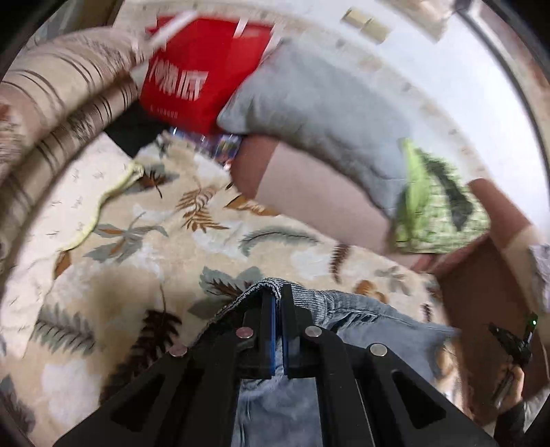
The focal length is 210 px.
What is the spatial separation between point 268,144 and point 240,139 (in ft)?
0.25

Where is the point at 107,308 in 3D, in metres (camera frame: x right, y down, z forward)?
(-0.201, 0.088, 0.184)

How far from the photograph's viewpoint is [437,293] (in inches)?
24.64

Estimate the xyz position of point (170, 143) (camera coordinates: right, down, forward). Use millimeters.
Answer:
(-275, -246, 474)

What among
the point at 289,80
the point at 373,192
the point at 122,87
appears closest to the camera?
the point at 122,87

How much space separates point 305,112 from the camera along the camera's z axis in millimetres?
449

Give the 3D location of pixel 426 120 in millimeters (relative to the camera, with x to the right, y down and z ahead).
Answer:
(609, -464, 585)

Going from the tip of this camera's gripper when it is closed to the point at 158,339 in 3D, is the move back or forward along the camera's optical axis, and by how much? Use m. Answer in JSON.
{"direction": "forward", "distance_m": 0.090}

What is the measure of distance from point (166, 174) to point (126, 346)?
39.1 cm

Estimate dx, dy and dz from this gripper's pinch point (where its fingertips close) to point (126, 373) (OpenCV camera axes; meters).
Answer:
(-0.166, 0.120, 0.025)

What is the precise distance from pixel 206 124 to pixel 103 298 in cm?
47.1

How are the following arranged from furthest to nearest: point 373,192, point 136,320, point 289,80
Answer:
1. point 373,192
2. point 289,80
3. point 136,320

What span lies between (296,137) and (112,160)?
0.43 m

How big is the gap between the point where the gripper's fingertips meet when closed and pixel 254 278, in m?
0.24

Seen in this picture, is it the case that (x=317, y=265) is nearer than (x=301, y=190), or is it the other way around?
(x=317, y=265)

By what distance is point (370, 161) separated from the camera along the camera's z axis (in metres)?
0.49

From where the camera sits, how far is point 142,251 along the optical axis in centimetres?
25.3

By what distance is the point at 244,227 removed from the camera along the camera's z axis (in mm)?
454

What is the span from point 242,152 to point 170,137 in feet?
0.69

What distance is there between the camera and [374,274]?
545 mm

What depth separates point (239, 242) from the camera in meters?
0.42

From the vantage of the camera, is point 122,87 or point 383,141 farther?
point 383,141

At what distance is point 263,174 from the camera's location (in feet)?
1.79

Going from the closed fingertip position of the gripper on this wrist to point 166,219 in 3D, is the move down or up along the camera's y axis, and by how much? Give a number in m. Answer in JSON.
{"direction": "up", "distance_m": 0.064}

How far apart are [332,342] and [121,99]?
55.8cm

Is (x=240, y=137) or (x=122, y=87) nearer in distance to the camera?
(x=122, y=87)

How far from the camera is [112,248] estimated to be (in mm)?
270
